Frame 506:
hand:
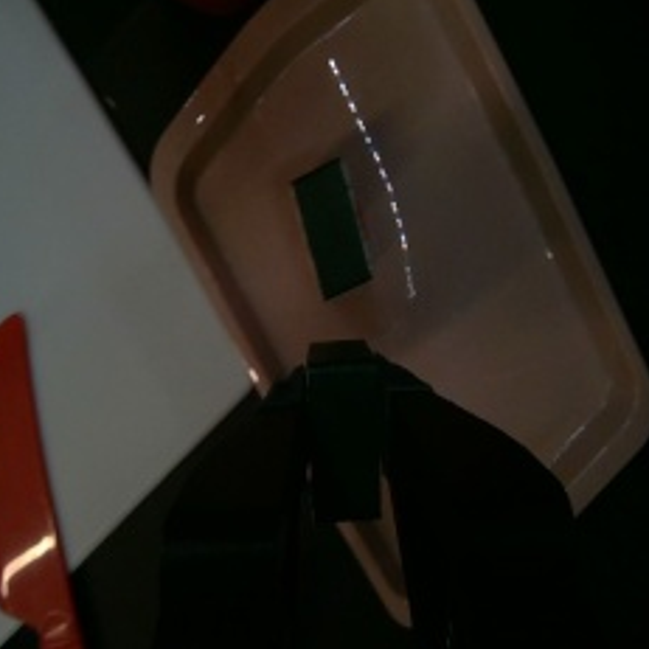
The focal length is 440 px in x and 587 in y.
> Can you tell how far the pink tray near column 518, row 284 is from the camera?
roughly 8.0 inches
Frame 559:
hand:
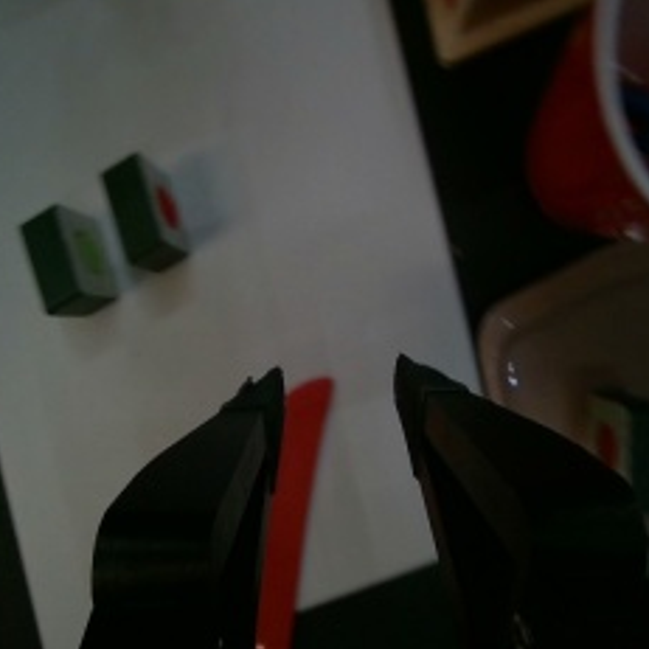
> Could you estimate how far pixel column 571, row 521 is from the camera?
roughly 2.8 inches
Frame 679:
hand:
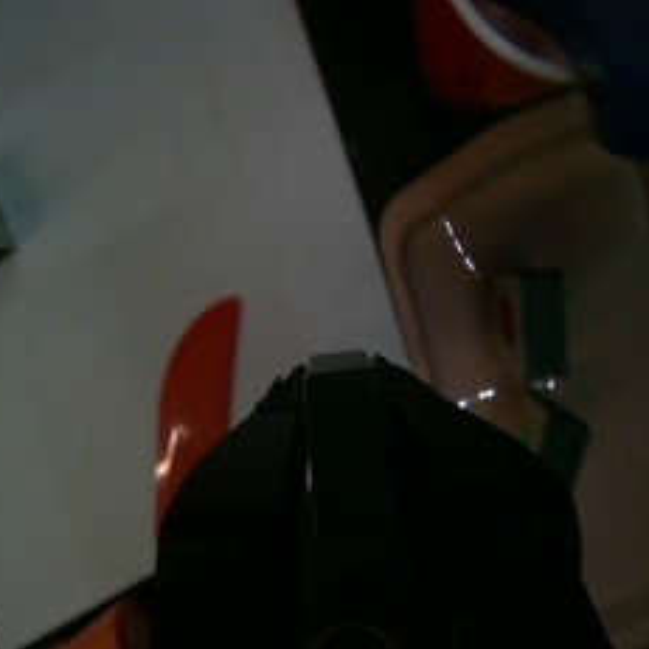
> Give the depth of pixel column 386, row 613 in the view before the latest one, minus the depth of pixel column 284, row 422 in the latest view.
5.3 inches
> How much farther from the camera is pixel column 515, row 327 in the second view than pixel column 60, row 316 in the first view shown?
1.3 inches
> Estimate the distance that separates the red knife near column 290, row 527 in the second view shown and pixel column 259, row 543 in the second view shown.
roughly 5.4 inches
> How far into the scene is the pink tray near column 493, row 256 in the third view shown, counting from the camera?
roughly 9.3 inches
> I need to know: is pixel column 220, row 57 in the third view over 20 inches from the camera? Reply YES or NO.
NO
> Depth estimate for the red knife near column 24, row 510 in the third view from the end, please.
roughly 8.2 inches
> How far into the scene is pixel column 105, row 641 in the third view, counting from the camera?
roughly 8.7 inches
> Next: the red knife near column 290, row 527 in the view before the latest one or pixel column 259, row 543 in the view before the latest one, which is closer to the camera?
pixel column 259, row 543 in the view before the latest one
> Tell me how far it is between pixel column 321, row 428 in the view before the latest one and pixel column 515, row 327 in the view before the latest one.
roughly 4.4 inches
